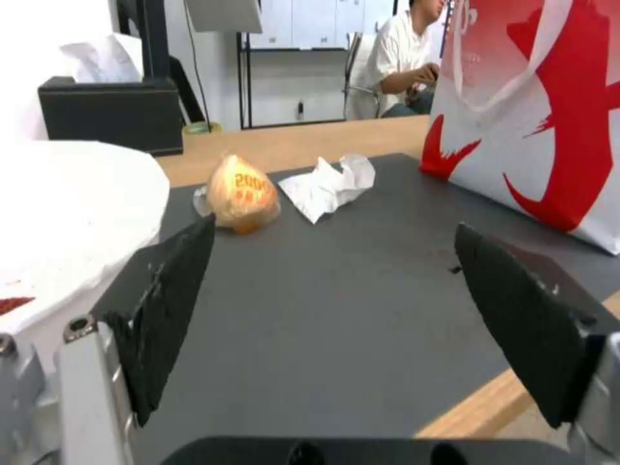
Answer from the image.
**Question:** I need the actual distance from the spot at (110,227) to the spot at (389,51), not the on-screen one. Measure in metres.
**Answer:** Somewhere around 2.184 m.

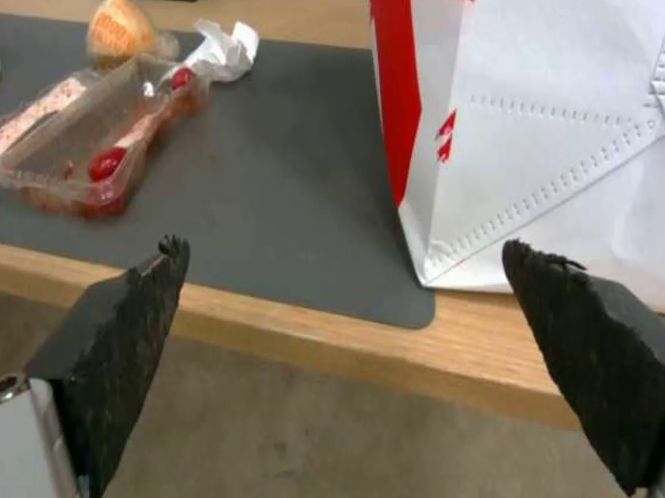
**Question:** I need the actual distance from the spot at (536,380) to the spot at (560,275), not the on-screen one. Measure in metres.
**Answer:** Somewhere around 0.146 m.

